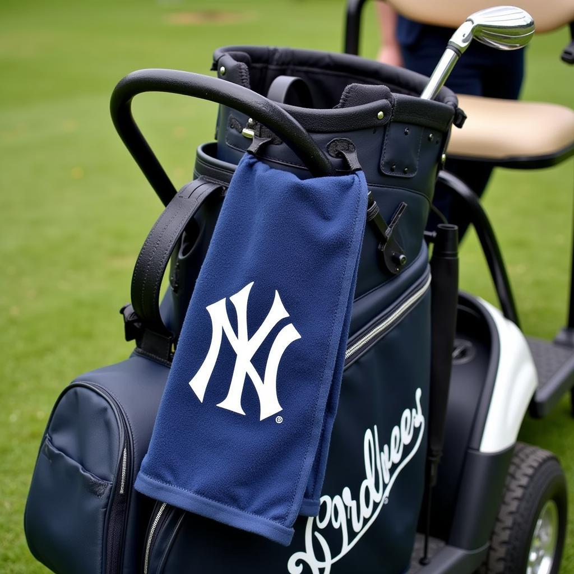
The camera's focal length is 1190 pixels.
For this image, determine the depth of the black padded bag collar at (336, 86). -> 1.48 m.
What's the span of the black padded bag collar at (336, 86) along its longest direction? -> 0.30 m.
